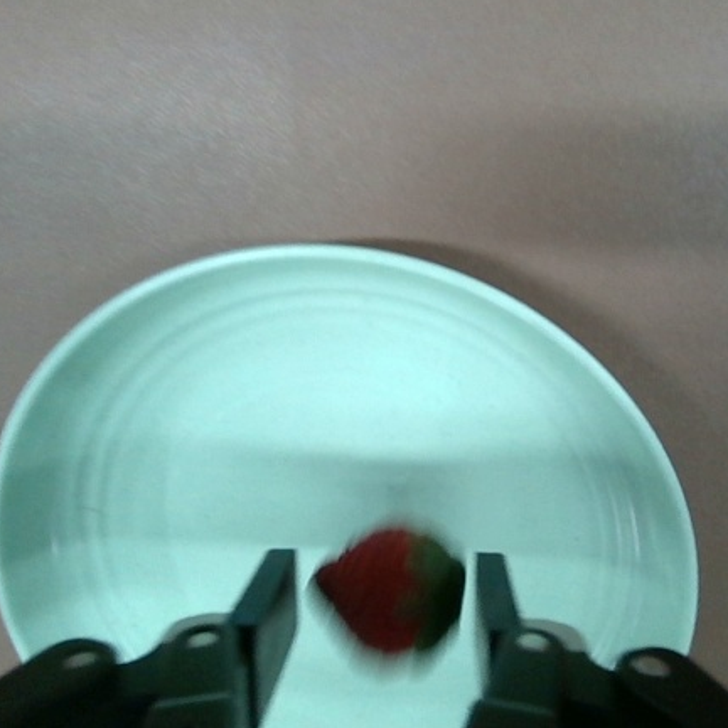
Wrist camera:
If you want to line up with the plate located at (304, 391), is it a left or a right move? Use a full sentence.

With respect to the fingers, the plate located at (304, 391) is located on the left.

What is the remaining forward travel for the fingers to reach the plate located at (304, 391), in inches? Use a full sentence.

Along the gripper's pointing direction, the plate located at (304, 391) lies ahead of the fingertips by 1.1 in.

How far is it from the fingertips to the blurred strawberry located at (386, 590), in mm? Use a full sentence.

The blurred strawberry located at (386, 590) is located 6 mm from the end effector's fingertips.

